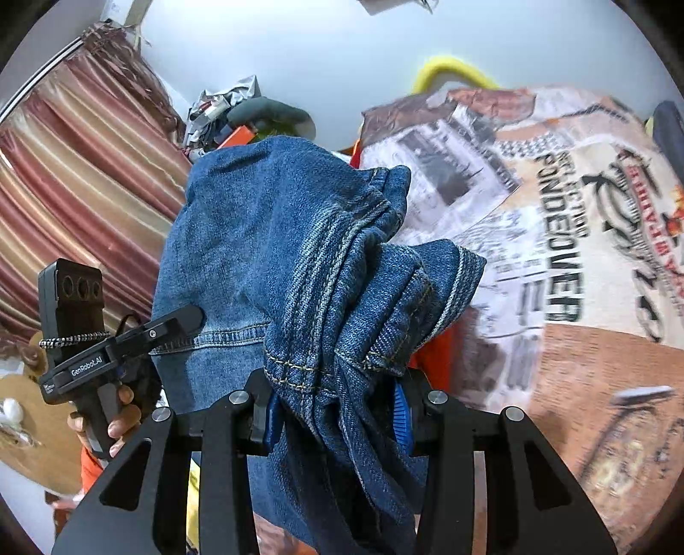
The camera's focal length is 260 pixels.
**Give me the range from the camera to the surface at [533, 246].**
234mm.

**What distance is the surface at [269, 416] from the camera at?**
About 73mm.

**depth of the surface at [145, 201]**
Approximately 1349mm.

**Can you tell how far the surface at [277, 349] is from the camera?**
It's about 87mm away.

**Given the surface at [509, 296] and the surface at [308, 322], return the one closer to the camera.**
The surface at [308, 322], by the look of it.

**What's the depth of the surface at [232, 242] in this frame?**
It's roughly 161mm from the lens.

**Quick check: how far is the surface at [232, 242] from the surface at [269, 416]?**
I get 120mm.

**What's the as-the-crow-flies distance from the surface at [509, 296] to the surface at [145, 201]?**
About 1890mm, straight-line.

